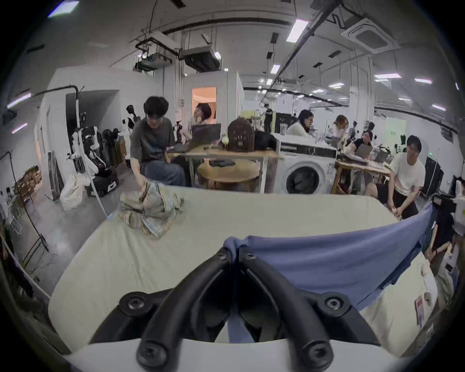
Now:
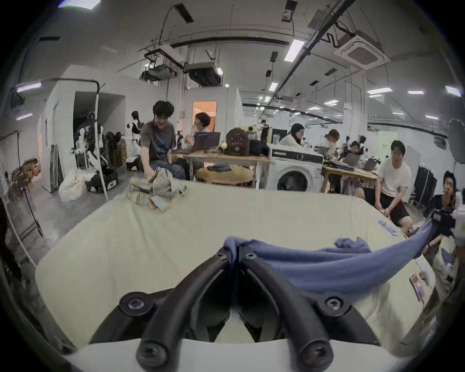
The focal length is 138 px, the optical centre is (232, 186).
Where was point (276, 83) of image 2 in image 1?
[278, 66]
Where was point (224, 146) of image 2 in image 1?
[225, 141]
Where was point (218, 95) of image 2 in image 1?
[218, 80]
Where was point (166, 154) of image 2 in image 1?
[164, 152]
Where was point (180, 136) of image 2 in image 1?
[179, 127]
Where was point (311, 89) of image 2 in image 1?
[315, 71]
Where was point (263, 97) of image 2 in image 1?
[265, 80]
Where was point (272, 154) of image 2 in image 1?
[280, 148]
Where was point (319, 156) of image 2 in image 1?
[332, 149]
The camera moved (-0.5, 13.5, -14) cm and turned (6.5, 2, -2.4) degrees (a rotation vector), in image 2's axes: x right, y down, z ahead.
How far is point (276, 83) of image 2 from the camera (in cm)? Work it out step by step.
Match in image 1: (278, 66)
Lens distortion: too large to triangulate
Depth by eye: about 507.6 cm
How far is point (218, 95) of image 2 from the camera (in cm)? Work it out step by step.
Match in image 1: (218, 80)
Lens distortion: too large to triangulate
Depth by eye: about 520.4 cm
